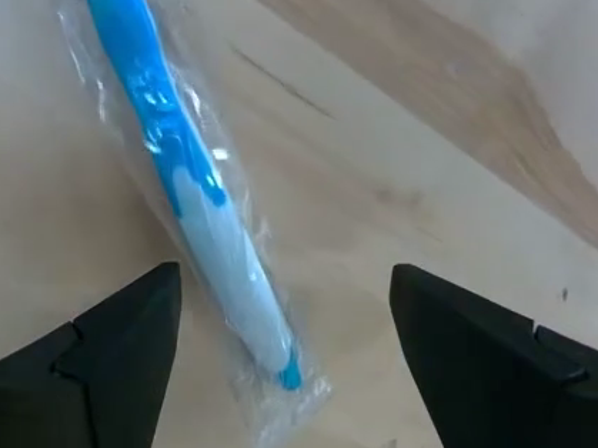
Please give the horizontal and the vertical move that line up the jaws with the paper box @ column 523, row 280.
not found
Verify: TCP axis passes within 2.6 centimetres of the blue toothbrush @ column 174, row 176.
no
